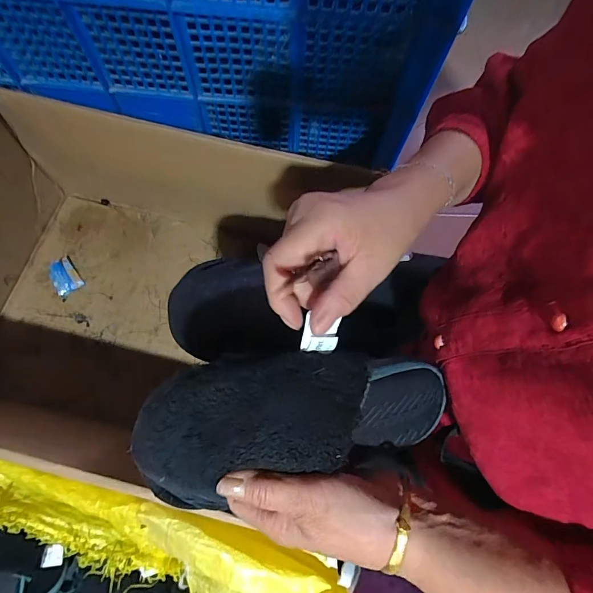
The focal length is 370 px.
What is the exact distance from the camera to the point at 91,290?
0.792 meters

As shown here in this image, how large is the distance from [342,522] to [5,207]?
805 millimetres

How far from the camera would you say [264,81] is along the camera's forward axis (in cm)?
54.9

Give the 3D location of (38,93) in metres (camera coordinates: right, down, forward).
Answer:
(-0.417, -0.328, 0.595)

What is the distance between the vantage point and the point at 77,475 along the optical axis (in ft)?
1.374

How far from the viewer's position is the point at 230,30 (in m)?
0.471

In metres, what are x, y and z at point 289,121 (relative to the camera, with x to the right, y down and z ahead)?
(-0.011, -0.294, 0.616)

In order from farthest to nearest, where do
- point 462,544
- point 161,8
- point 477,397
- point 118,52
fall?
point 118,52, point 161,8, point 477,397, point 462,544

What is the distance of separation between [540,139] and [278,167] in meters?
0.398

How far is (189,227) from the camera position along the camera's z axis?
2.770 feet

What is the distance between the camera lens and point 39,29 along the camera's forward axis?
0.503 meters

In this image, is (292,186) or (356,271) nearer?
(356,271)

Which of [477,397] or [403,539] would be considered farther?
[477,397]

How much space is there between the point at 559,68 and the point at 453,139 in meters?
0.074

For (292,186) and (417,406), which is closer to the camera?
(417,406)

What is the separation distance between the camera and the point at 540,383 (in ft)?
0.665

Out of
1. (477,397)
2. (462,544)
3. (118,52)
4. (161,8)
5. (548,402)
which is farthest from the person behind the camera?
(118,52)

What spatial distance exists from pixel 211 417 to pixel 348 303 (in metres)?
0.102

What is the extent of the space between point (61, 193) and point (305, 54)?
2.118 feet

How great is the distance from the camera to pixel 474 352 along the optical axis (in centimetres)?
24.6

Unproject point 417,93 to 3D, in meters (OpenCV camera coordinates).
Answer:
(0.177, -0.298, 0.539)

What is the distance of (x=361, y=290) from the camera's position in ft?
0.696

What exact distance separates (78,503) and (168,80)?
596 mm
